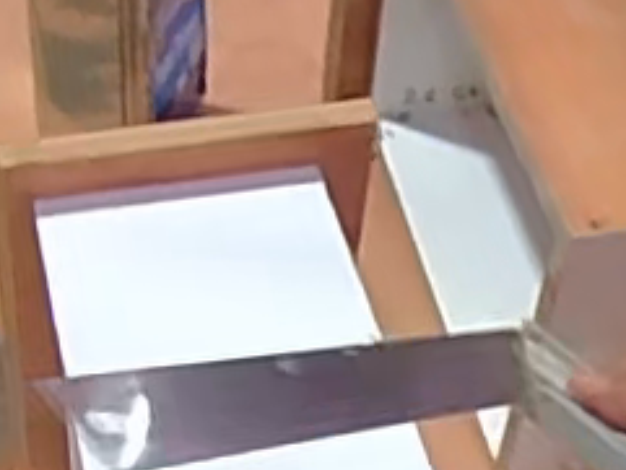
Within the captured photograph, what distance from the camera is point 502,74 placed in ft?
3.219

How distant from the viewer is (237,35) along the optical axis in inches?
56.37

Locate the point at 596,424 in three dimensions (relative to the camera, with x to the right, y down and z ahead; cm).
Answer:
(10.7, 7.2, 56.4)

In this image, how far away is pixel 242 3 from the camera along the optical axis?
1485mm

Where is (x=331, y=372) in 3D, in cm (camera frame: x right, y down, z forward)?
(0.6, 4.9, 52.9)

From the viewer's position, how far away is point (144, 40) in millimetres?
1188

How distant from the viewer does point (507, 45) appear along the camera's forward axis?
1.006 meters

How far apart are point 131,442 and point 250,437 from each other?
0.044 m

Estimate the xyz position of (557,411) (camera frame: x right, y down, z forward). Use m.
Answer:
(0.093, 0.067, 0.569)

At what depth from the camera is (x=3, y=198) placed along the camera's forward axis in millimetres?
824

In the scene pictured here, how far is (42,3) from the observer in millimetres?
1190

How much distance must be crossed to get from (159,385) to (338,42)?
0.779 m

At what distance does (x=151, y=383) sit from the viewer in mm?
480

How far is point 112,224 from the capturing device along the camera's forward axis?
31.31 inches
